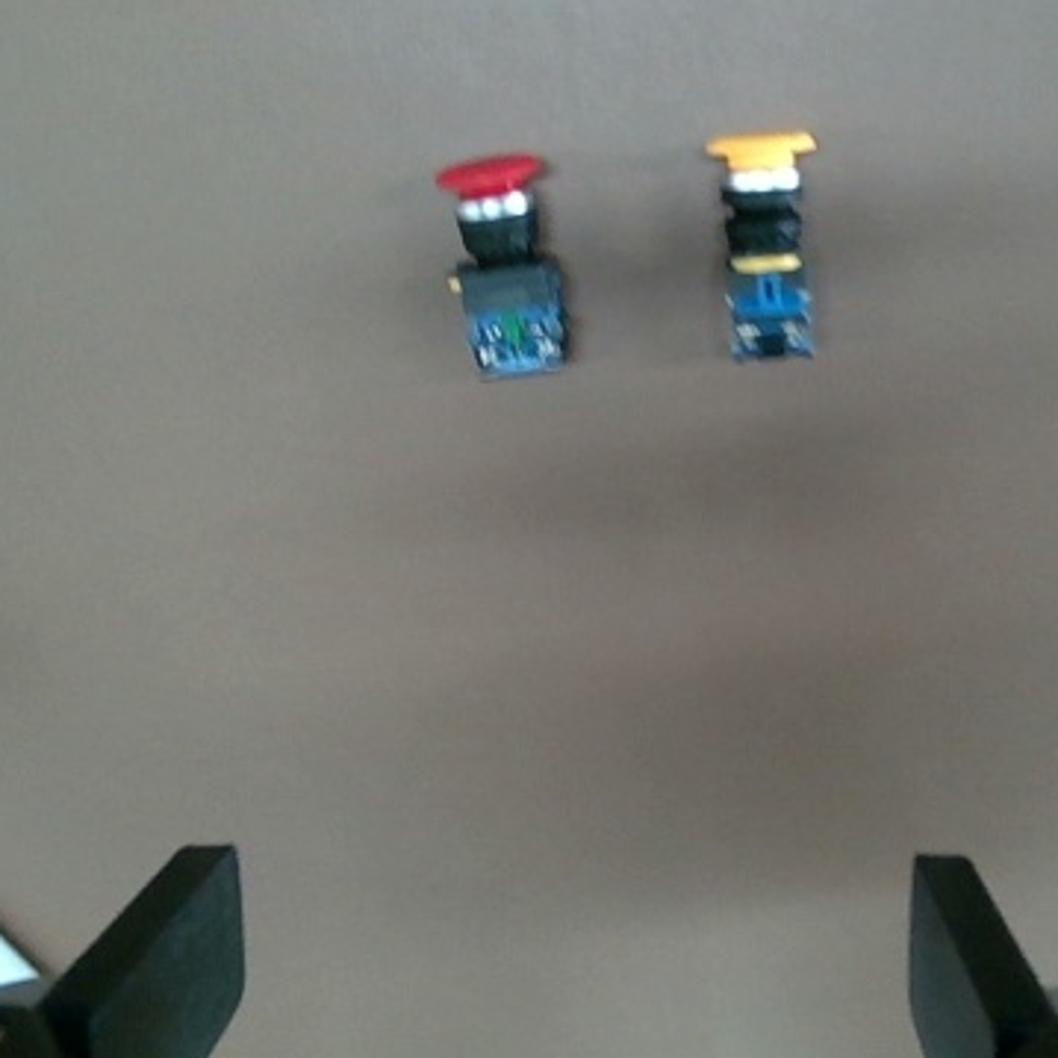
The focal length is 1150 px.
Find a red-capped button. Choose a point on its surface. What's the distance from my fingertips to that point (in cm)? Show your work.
Where the fingertips would meet: pixel (586, 882), depth ≈ 16.4 cm
Red-capped button: pixel (499, 175), depth ≈ 40.7 cm
Ahead = object depth - fingertip depth = 40.7 - 16.4 = 24.3 cm
Right of the fingertips ≈ -4.7 cm
Down from the fingertips ≈ -16.4 cm
Straight-line distance = √(ahead² + right² + down²) = √(24.3² + (-4.7)² + (-16.4)²) = 29.7 cm
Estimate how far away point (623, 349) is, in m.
0.454
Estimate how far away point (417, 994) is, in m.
0.563
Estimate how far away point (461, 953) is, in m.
0.553
